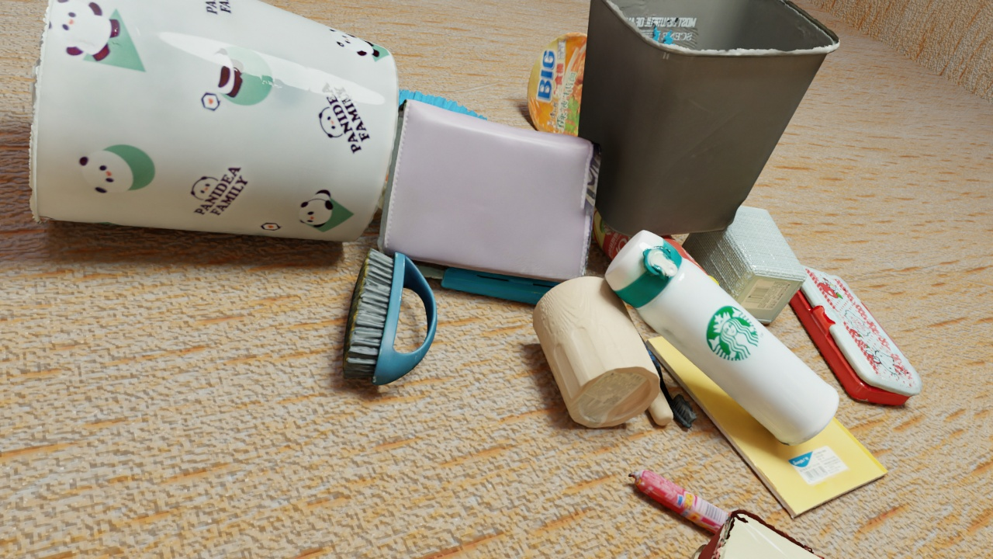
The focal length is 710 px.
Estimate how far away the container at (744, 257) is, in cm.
80.8
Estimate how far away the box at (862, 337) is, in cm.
81.0
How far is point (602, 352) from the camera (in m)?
0.581
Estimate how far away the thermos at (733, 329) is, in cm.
61.1
